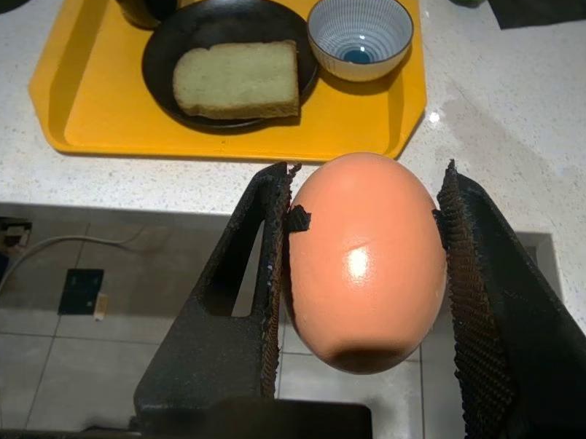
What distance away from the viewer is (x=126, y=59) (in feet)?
1.869

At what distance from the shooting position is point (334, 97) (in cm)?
53.7

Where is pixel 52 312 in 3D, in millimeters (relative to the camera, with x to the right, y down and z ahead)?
(-643, 249, 1309)

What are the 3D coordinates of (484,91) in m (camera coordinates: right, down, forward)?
(0.225, -0.151, 0.537)

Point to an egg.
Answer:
(366, 263)

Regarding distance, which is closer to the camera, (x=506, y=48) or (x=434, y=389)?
(x=506, y=48)

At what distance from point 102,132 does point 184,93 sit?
3.99 inches

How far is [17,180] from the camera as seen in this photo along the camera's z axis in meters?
0.505

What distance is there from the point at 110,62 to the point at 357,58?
292mm

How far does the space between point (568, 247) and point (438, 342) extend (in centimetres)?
59.8

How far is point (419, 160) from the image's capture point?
19.67 inches

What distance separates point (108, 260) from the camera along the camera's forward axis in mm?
1369

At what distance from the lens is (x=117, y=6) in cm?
60.8

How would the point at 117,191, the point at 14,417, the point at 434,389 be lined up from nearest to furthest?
the point at 117,191, the point at 434,389, the point at 14,417

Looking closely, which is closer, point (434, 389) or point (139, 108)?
point (139, 108)

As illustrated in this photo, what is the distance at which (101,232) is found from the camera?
1400 millimetres

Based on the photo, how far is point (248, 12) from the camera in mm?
579

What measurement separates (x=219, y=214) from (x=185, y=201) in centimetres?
3.9
